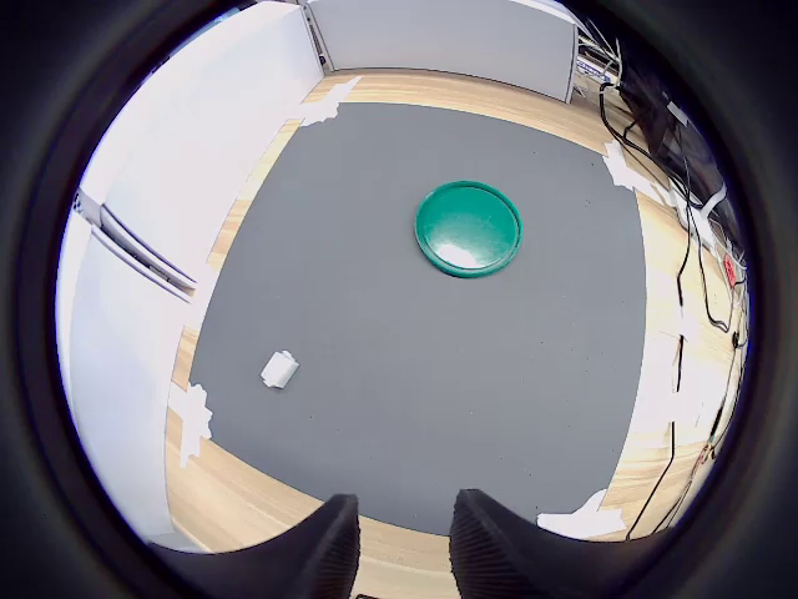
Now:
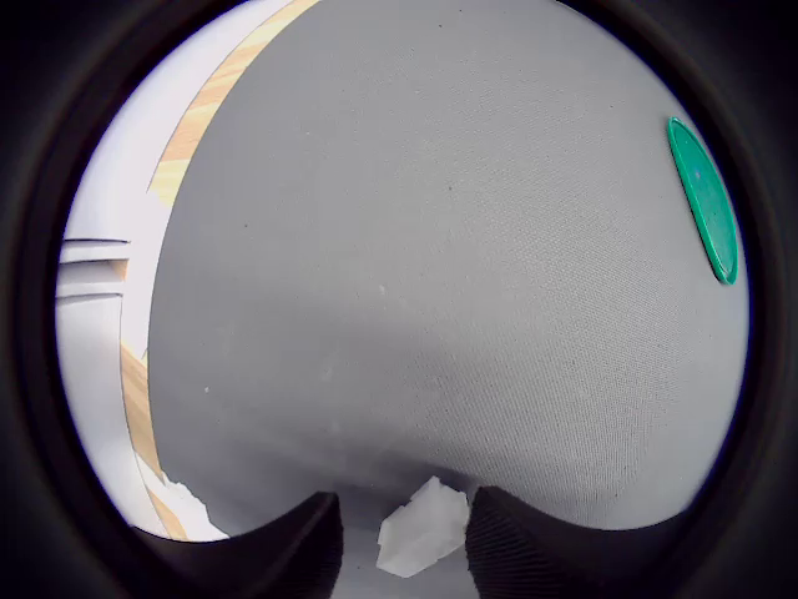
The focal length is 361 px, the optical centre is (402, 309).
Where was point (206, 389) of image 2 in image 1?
[226, 333]
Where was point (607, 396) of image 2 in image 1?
[349, 330]
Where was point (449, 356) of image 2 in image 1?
[295, 315]
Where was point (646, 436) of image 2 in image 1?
[381, 354]
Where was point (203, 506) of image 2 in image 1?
[205, 395]
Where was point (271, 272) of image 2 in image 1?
[253, 295]
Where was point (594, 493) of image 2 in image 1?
[356, 379]
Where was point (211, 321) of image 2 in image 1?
[233, 310]
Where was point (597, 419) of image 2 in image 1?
[346, 339]
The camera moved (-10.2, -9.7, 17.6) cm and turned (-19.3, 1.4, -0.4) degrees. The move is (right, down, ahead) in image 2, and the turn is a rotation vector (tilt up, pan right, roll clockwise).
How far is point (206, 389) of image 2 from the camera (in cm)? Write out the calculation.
In image 1: (226, 333)
Lens distortion: too large to triangulate
Estimated depth ≈ 8.9 cm
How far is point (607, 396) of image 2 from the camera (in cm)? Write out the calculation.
In image 1: (349, 330)
Lens distortion: too large to triangulate
Estimated depth ≈ 7.7 cm
